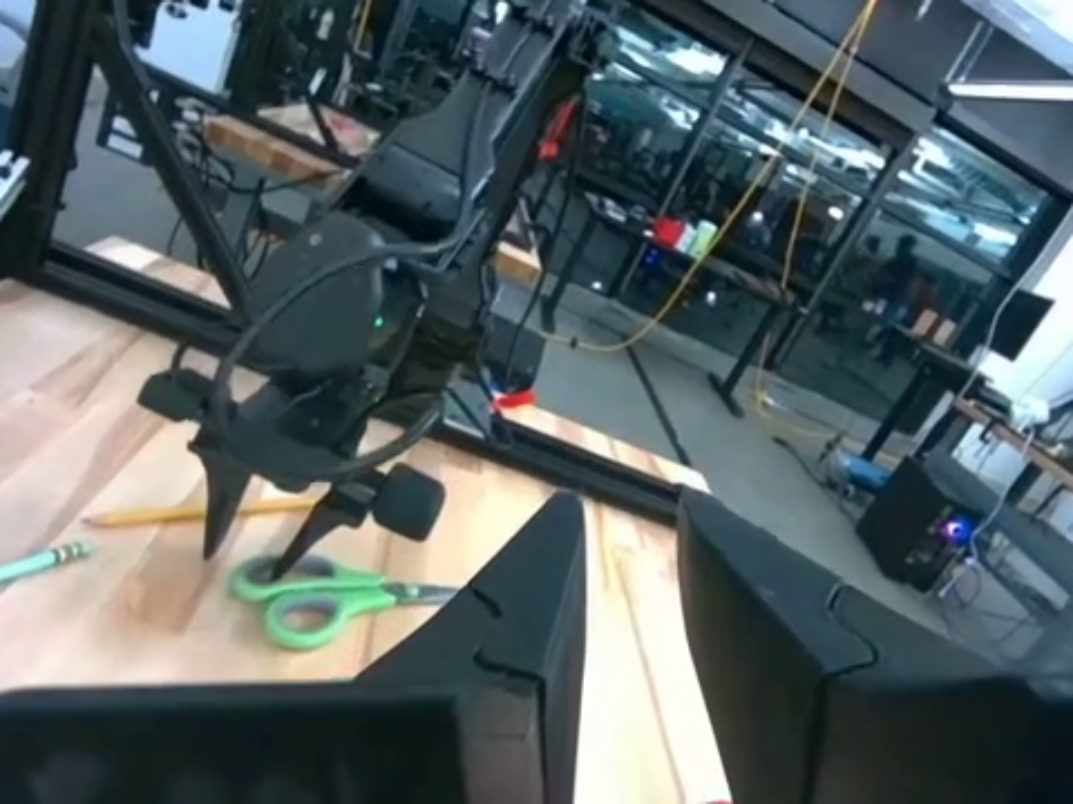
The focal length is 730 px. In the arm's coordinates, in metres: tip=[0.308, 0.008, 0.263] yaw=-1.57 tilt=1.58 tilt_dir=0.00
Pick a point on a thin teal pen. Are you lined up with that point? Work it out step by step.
Thin teal pen: pixel (48, 559)
Where the gripper would land if lowered vertically: below the image
Offset right in the image ≈ -0.194 m
Offset up in the image ≈ 0.239 m
Image right, in the arm's axes = (cos(yaw), sin(yaw)) = (cos(-1.57), sin(-1.57)) = (0.001, -1.000)
Image up, in the arm's axes = (-sin(yaw), cos(yaw)) = (1.000, 0.001)
Move = offset right × image right + offset up × image up = -0.194 × (0.001, -1.000) + 0.239 × (1.000, 0.001) = (0.239, 0.194) m
Goal = tip + move = (0.308, 0.008) + (0.239, 0.194) = (0.547, 0.202) m
Length of the move = √(0.239² + 0.194²) = 0.308 m
Lined up (within 0.02 m)? 0.308 ≥ 0.02, so no
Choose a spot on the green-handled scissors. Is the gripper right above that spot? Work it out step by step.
Green-handled scissors: pixel (325, 590)
Where the gripper would land if lowered vertically: below the image
Offset right in the image ≈ -0.056 m
Offset up in the image ≈ 0.294 m
Image right, in the arm's axes = (cos(yaw), sin(yaw)) = (cos(-1.57), sin(-1.57)) = (0.001, -1.000)
Image up, in the arm's axes = (-sin(yaw), cos(yaw)) = (1.000, 0.001)
Move = offset right × image right + offset up × image up = -0.056 × (0.001, -1.000) + 0.294 × (1.000, 0.001) = (0.294, 0.056) m
Goal = tip + move = (0.308, 0.008) + (0.294, 0.056) = (0.602, 0.064) m
Length of the move = √(0.294² + 0.056²) = 0.299 m
Lined up (within 0.02 m)? 0.299 ≥ 0.02, so no
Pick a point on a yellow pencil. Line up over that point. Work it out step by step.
Yellow pencil: pixel (130, 517)
Where the gripper would land if lowered vertically: below the image
Offset right in the image ≈ -0.183 m
Offset up in the image ≈ 0.299 m
Image right, in the arm's axes = (cos(yaw), sin(yaw)) = (cos(-1.57), sin(-1.57)) = (0.001, -1.000)
Image up, in the arm's axes = (-sin(yaw), cos(yaw)) = (1.000, 0.001)
Move = offset right × image right + offset up × image up = -0.183 × (0.001, -1.000) + 0.299 × (1.000, 0.001) = (0.299, 0.183) m
Goal = tip + move = (0.308, 0.008) + (0.299, 0.183) = (0.607, 0.191) m
Length of the move = √(0.299² + 0.183²) = 0.351 m
Lined up to begin with (within 0.02 m)? 0.351 ≥ 0.02, so no
